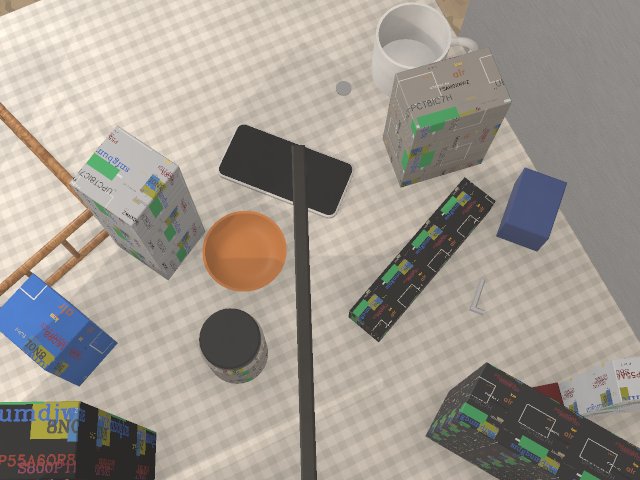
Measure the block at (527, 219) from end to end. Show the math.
Actual size ≈ 8.2 cm
Edge pixels: (519, 244), (544, 174)
Apparent size = √((544 − 519)² + (244 − 174)²) = 74 px
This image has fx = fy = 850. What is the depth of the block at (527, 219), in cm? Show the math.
Depth = focal length × actual size / apparent size = 850 × 8.2 / 74 = 94.2 cm
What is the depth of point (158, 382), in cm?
92.0
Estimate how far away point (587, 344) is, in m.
0.935
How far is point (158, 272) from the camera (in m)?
0.943
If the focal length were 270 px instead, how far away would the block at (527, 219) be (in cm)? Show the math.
Depth = focal length × actual size / apparent size = 270 × 8.2 / 74 = 29.9 cm
